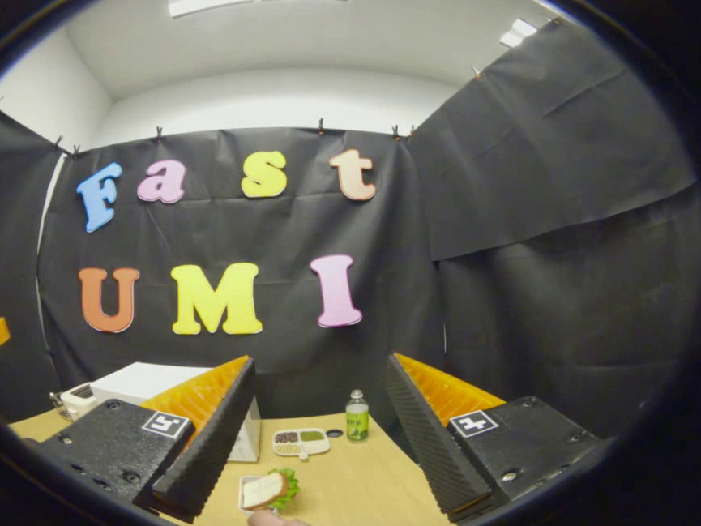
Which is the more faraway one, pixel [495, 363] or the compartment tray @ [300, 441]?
The more distant is pixel [495, 363].
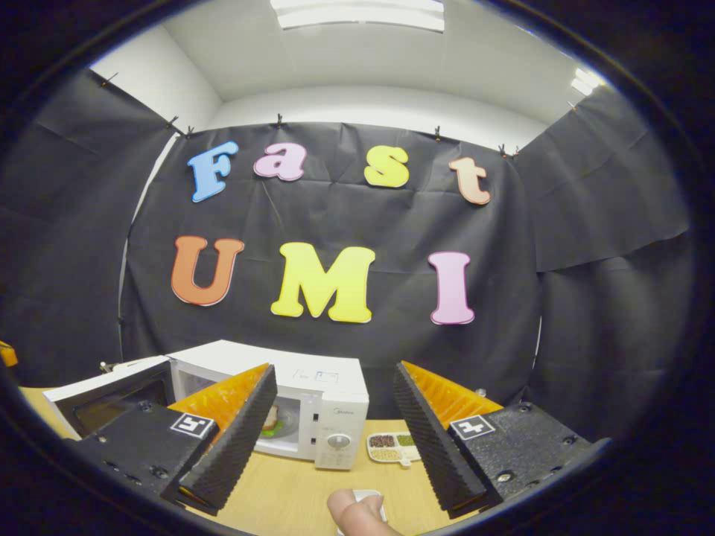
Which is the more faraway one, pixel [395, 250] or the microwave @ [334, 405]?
The more distant is pixel [395, 250].
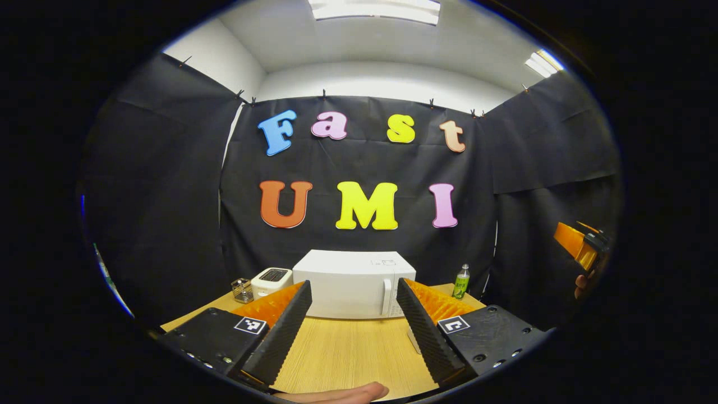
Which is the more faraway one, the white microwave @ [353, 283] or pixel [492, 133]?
The more distant is pixel [492, 133].
